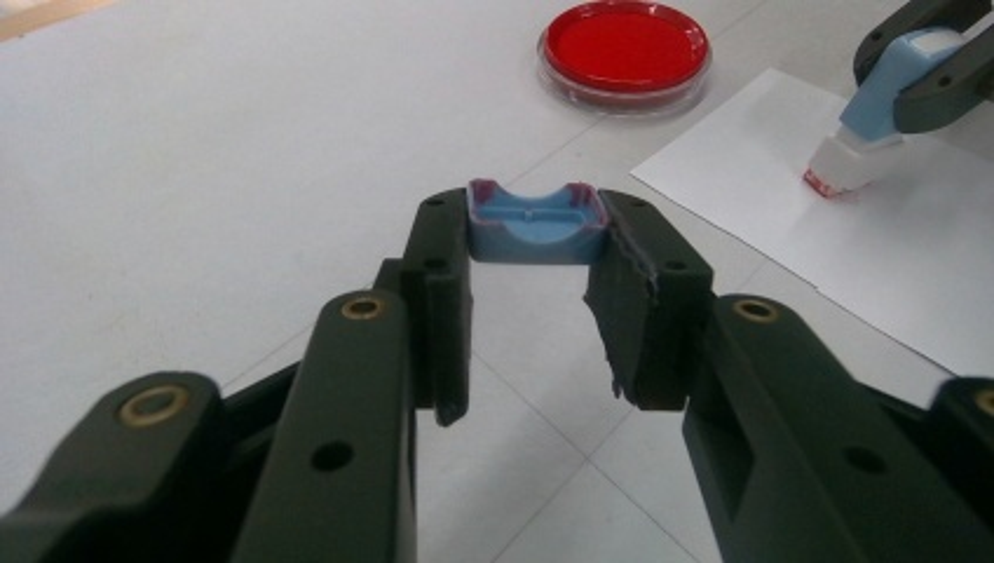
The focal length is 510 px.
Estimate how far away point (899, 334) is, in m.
0.16
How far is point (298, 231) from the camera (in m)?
0.19
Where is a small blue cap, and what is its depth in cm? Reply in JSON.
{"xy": [535, 224], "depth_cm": 8.5}
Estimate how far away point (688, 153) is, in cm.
21.1
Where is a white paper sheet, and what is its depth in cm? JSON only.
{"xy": [870, 261], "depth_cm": 17.5}
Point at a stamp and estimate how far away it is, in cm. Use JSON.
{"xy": [875, 111], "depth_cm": 16.5}
